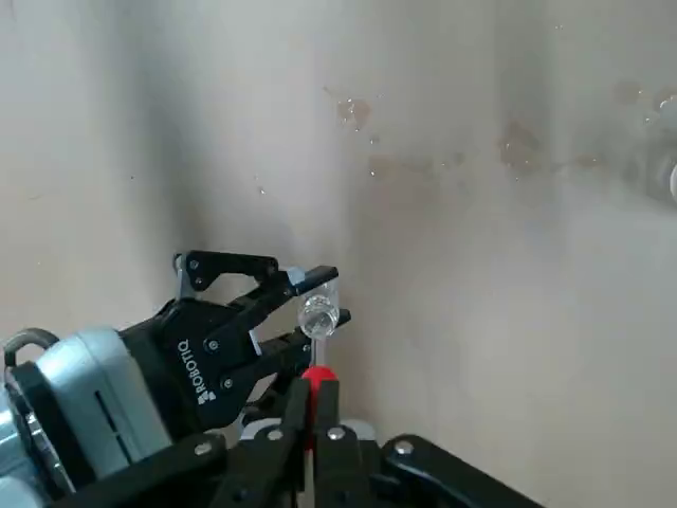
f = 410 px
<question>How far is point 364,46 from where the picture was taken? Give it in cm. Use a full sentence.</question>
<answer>The camera sees point 364,46 at a depth of 35.6 cm.</answer>
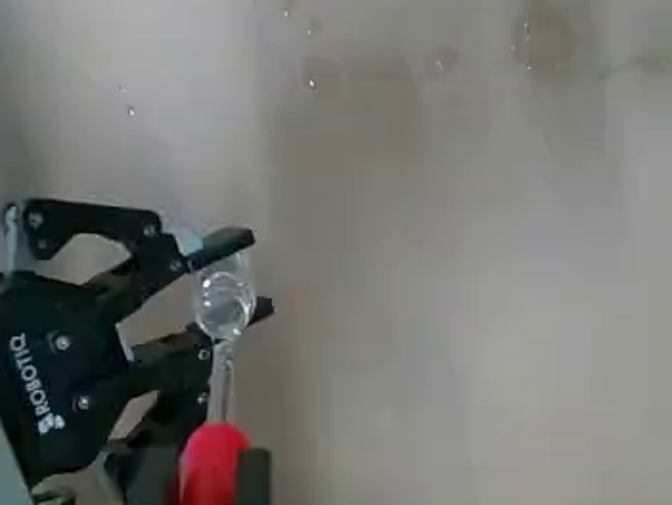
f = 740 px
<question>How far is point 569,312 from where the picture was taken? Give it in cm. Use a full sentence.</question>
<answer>The camera sees point 569,312 at a depth of 42.6 cm.</answer>
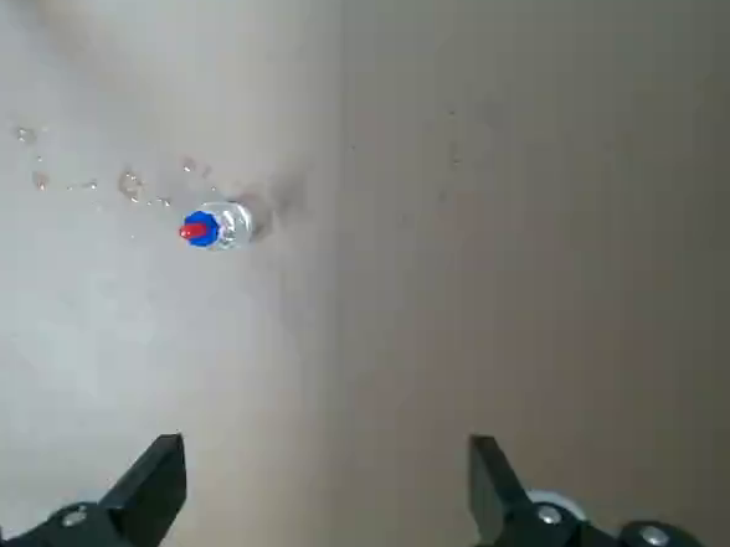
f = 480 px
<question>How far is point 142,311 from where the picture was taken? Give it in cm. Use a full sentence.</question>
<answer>The camera sees point 142,311 at a depth of 60.9 cm.</answer>
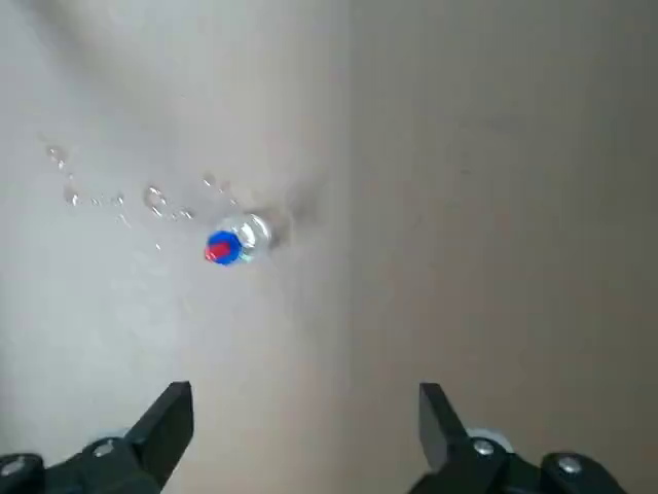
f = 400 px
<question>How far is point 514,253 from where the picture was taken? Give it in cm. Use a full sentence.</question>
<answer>The camera sees point 514,253 at a depth of 48.7 cm.</answer>
